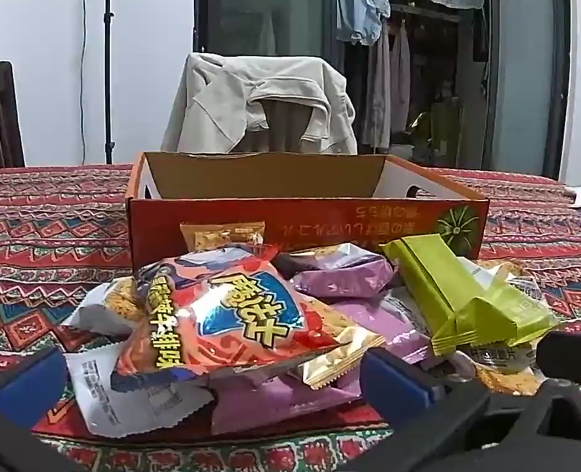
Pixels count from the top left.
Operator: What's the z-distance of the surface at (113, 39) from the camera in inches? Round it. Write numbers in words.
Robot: sixty-eight inches
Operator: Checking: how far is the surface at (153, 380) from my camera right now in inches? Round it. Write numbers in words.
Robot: seven inches
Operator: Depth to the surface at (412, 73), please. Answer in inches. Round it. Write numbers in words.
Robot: one hundred forty-three inches
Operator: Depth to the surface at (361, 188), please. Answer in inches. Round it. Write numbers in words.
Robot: twenty-four inches
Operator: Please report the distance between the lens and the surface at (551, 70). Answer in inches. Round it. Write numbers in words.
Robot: ninety-eight inches
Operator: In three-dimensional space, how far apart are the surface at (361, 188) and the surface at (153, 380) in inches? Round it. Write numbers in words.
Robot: nineteen inches
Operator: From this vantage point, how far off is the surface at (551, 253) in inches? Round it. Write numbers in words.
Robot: twenty inches
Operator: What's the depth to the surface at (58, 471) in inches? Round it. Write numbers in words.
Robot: two inches
